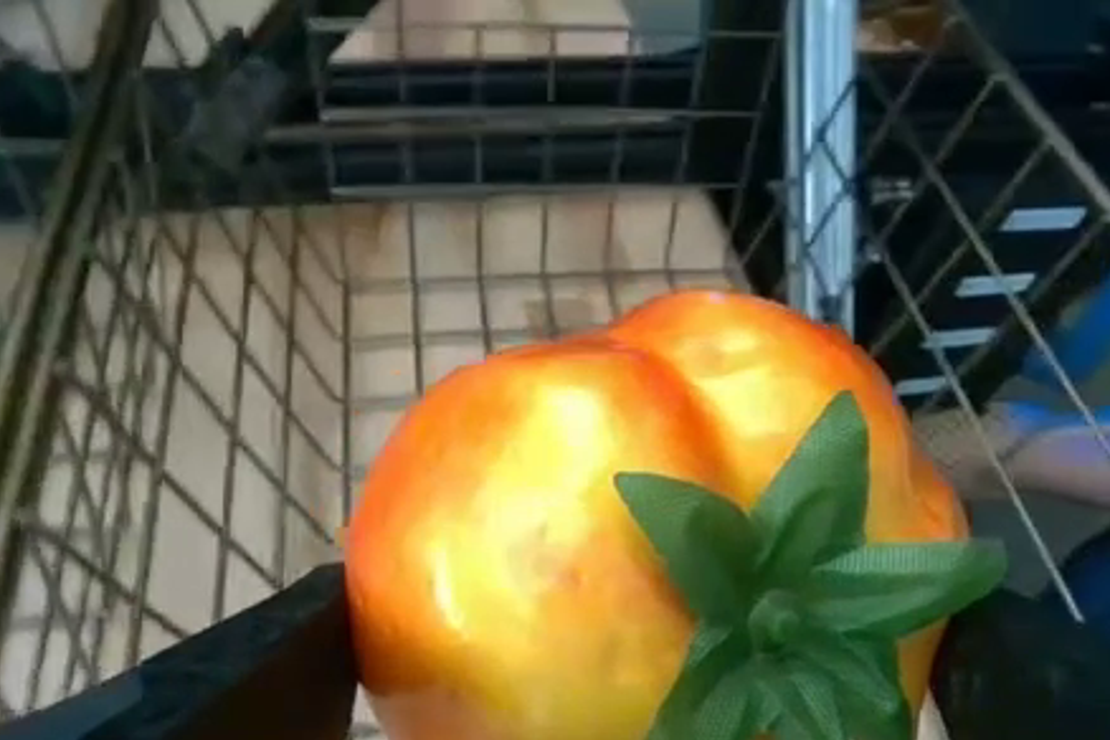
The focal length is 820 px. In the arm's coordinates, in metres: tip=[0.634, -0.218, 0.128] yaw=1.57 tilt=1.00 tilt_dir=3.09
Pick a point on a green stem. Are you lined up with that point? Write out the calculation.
Green stem: at (786, 609)
Where the gripper would land if lowered straight down: (650, 608)
Error right in the picture: about 0.009 m
Error up in the picture: about -0.012 m
Picture right, in the arm's axes = (cos(yaw), sin(yaw)) = (cos(1.57), sin(1.57)) = (0.001, 1.000)
Picture up, in the arm's axes = (-sin(yaw), cos(yaw)) = (-1.000, 0.001)
Move = error right * picture right + error up * picture up = 0.009 * (0.001, 1.000) + (-0.012) * (-1.000, 0.001) = (0.012, 0.009) m
New position = tip + move = (0.634, -0.218) + (0.012, 0.009) = (0.646, -0.209) m
Distance to move = sqrt(0.012^2 + 0.009^2) = 0.015 m
Lined up (within 0.02 m)? 0.015 < 0.02, so yes
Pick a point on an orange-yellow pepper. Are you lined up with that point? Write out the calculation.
Orange-yellow pepper: at (619, 609)
Where the gripper would land if lowered straight down: (650, 608)
Error right in the picture: about -0.008 m
Error up in the picture: about -0.013 m
Picture right, in the arm's axes = (cos(yaw), sin(yaw)) = (cos(1.57), sin(1.57)) = (0.001, 1.000)
Picture up, in the arm's axes = (-sin(yaw), cos(yaw)) = (-1.000, 0.001)
Move = error right * picture right + error up * picture up = -0.008 * (0.001, 1.000) + (-0.013) * (-1.000, 0.001) = (0.013, -0.008) m
New position = tip + move = (0.634, -0.218) + (0.013, -0.008) = (0.647, -0.226) m
Distance to move = sqrt(0.013^2 + (-0.008)^2) = 0.015 m
Lined up (within 0.02 m)? 0.015 < 0.02, so yes
